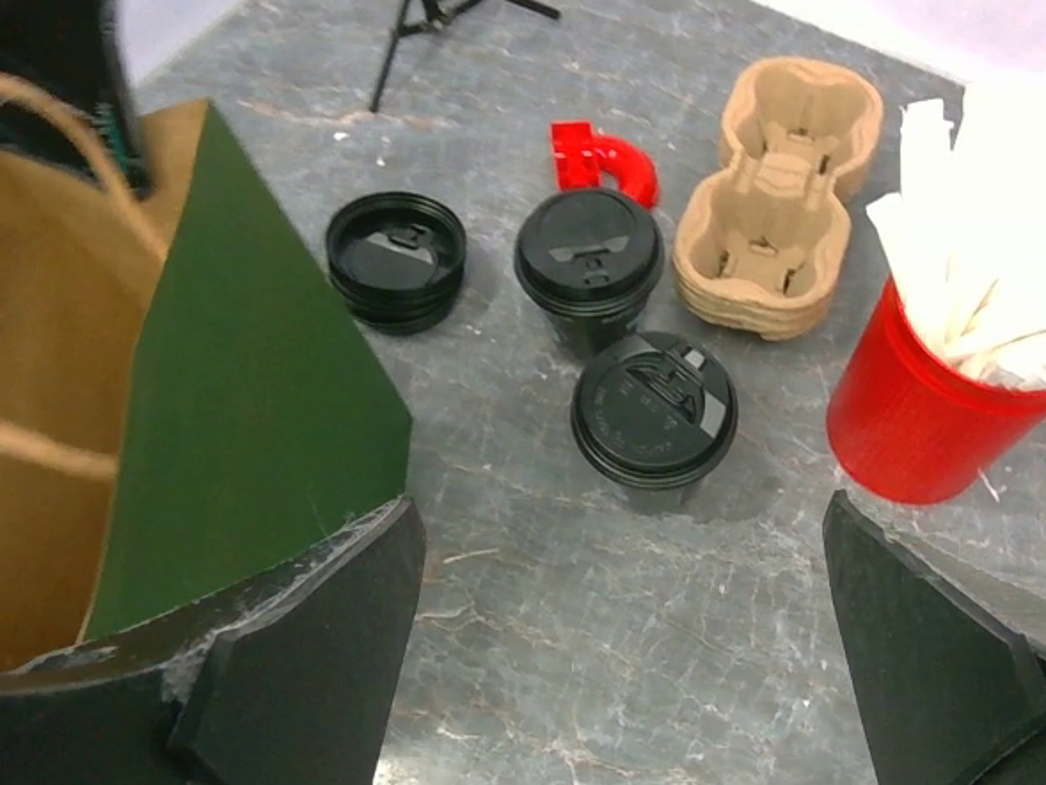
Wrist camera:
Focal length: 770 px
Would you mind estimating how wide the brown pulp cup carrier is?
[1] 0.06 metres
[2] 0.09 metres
[2]
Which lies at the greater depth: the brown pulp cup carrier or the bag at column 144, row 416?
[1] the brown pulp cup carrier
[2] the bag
[1]
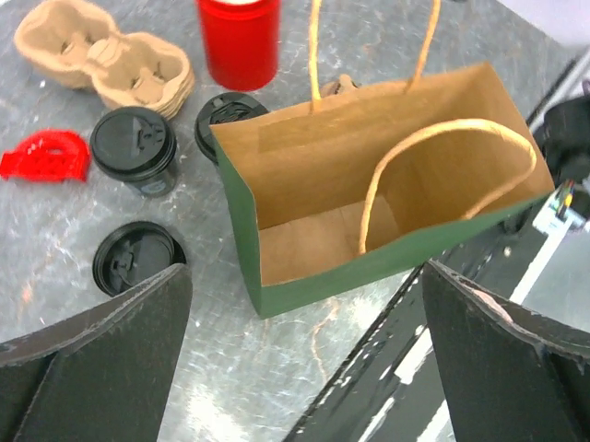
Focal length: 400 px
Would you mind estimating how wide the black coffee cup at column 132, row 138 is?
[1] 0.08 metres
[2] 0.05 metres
[1]
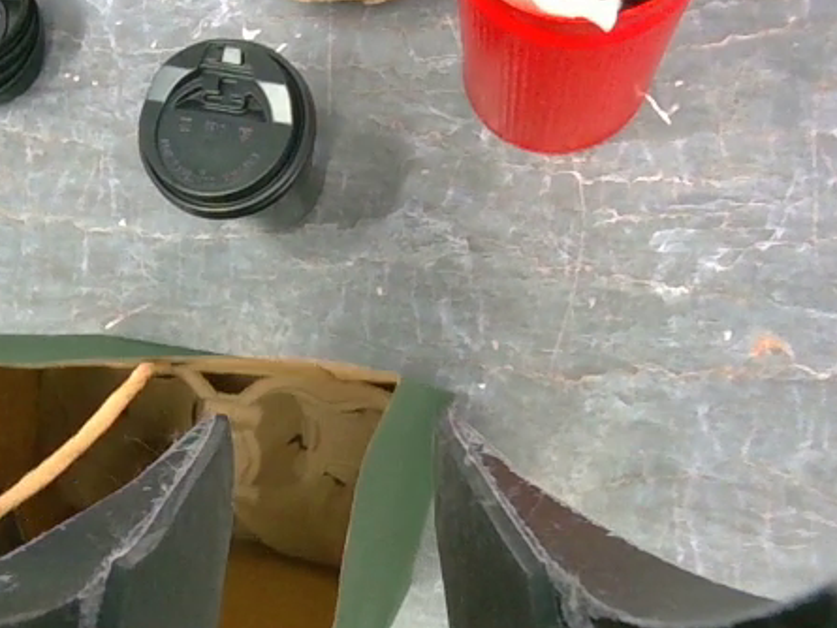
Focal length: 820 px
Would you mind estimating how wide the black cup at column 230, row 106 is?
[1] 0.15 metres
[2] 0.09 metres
[2]
